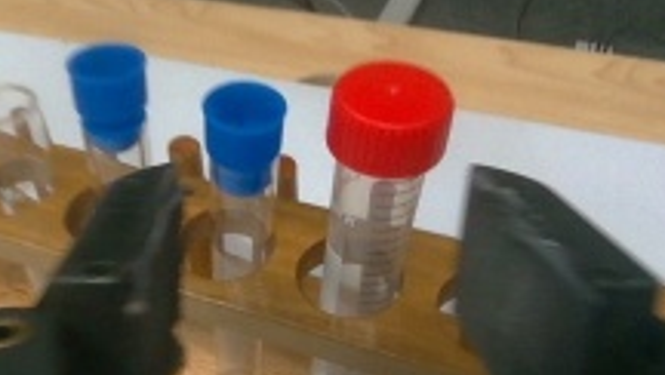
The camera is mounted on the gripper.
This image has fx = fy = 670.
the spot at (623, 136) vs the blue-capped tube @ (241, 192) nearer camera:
the blue-capped tube @ (241, 192)
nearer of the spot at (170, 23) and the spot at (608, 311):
the spot at (608, 311)
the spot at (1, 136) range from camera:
0.147 m
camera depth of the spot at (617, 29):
1.536 m
